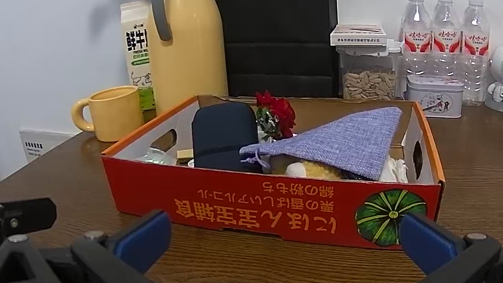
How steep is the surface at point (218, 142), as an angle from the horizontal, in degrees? 31
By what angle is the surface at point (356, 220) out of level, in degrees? 87
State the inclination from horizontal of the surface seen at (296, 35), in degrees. 86
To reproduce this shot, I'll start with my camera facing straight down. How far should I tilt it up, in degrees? 68
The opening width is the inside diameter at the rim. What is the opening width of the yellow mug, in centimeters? 8
